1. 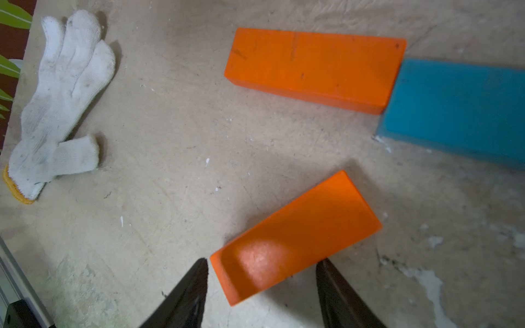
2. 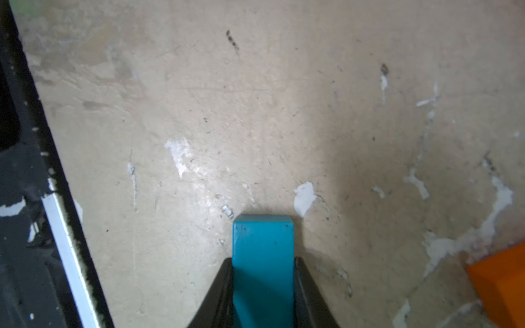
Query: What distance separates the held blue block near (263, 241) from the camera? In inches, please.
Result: 3.4in
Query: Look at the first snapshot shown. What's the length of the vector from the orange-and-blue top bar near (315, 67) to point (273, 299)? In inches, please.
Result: 4.9in
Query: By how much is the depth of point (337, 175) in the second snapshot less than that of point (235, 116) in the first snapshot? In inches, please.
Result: 1.0in
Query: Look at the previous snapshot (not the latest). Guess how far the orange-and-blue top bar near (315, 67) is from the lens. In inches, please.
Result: 3.7in
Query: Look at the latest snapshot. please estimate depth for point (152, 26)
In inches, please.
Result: 4.3in
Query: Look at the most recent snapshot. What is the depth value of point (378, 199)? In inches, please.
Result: 3.9in
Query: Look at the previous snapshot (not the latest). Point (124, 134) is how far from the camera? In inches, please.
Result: 6.7in
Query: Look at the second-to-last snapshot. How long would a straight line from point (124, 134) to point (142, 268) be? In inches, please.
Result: 4.4in
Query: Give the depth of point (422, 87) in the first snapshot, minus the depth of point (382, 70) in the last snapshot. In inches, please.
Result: -1.0in
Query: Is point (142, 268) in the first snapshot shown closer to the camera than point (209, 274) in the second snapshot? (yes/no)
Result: No
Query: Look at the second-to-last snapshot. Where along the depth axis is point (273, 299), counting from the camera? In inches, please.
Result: 4.3in
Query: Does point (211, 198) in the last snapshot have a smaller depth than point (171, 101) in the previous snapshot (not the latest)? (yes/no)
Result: Yes
